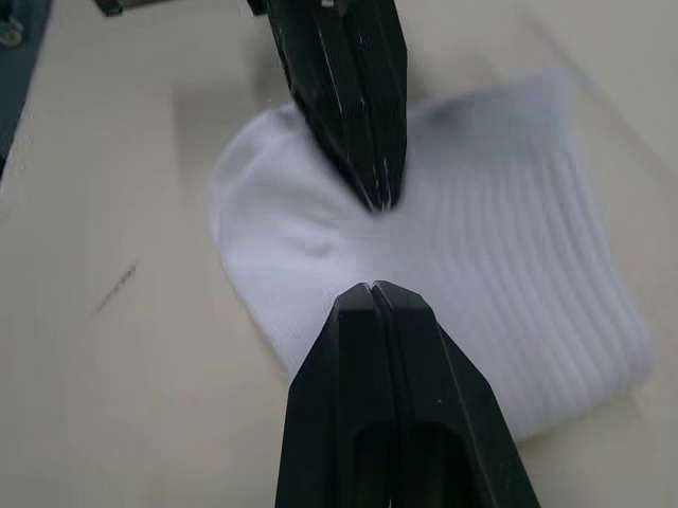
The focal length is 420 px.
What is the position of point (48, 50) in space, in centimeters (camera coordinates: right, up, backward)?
(-12.0, 8.5, -17.0)

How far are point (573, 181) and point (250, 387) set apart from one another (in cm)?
10.9

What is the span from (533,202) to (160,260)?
0.361ft

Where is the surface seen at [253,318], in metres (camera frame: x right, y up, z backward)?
(-0.022, -0.017, -0.111)

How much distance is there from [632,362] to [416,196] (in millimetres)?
68

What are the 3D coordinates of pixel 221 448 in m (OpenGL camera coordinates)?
(-0.027, -0.046, -0.097)

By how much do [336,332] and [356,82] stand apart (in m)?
0.07

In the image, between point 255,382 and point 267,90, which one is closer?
point 255,382

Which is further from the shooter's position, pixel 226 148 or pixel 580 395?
pixel 226 148

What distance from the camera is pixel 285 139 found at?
0.12 metres

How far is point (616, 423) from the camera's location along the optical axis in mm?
97

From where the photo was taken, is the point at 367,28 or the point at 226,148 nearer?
the point at 367,28

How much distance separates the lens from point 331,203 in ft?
0.38

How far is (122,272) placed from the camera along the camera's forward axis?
0.12 m

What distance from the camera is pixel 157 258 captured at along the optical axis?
122mm

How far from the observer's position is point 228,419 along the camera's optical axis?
0.10 m

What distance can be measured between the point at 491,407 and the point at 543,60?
158mm

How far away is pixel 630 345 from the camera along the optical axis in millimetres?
100

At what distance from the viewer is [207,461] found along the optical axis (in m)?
0.10

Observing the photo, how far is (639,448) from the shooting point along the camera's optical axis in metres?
0.10

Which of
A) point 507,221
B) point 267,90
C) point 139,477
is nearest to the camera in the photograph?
point 139,477

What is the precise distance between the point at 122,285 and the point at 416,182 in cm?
9.0

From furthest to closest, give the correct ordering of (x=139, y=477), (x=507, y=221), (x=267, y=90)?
(x=267, y=90) → (x=507, y=221) → (x=139, y=477)
